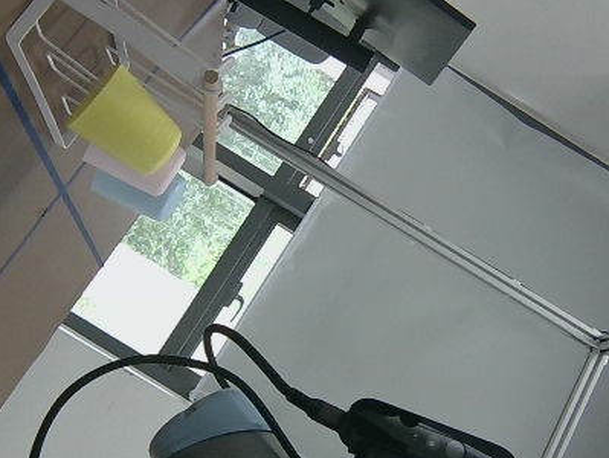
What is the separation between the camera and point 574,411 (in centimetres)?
133.4

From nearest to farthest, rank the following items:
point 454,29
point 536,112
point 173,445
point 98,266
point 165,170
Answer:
point 173,445 → point 165,170 → point 454,29 → point 98,266 → point 536,112

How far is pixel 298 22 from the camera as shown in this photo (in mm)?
1220

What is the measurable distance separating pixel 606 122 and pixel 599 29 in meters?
0.48

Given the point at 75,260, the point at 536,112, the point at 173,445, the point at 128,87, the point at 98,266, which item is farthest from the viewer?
the point at 536,112

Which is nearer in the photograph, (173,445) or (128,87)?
(173,445)

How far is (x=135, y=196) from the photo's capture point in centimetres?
76.4

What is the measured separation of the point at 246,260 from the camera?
2.80 metres

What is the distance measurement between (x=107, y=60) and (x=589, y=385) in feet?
3.46

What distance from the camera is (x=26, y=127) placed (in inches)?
29.69

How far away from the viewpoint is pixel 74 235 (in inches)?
42.38

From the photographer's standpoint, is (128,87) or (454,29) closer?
(128,87)

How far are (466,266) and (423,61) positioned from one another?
40.7 cm

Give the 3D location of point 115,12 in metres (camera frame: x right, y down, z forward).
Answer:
(-0.166, -0.189, 0.642)

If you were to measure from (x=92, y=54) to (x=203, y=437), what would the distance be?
0.50 meters

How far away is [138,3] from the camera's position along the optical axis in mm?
843

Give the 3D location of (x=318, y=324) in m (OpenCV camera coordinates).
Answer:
(0.051, 0.356, 2.630)

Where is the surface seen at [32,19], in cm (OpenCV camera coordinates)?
(-23.6, -18.2, 63.7)

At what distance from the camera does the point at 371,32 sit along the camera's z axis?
1267 mm

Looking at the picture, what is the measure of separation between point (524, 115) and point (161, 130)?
262.9 cm

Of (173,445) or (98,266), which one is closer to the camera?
(173,445)

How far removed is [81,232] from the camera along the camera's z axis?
1.10 m

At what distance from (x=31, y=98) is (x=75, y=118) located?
4.94 inches
